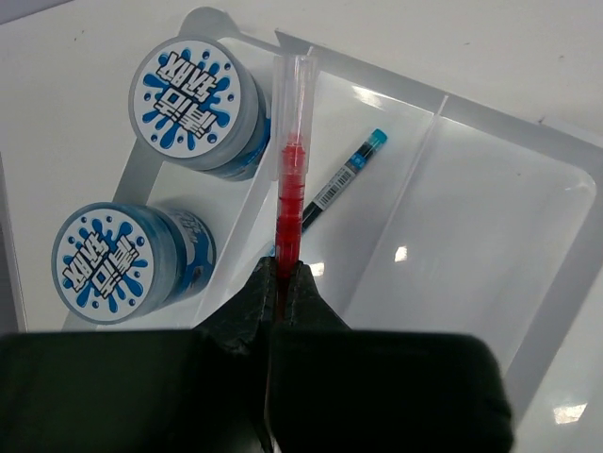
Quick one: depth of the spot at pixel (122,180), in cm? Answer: 22.9 cm
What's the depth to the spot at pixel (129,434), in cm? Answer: 2.9 cm
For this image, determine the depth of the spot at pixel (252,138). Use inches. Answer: 7.7 in
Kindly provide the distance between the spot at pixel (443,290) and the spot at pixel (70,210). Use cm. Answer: 27.1 cm
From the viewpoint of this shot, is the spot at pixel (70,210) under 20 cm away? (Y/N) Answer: N
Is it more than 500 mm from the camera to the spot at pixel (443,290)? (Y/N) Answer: N
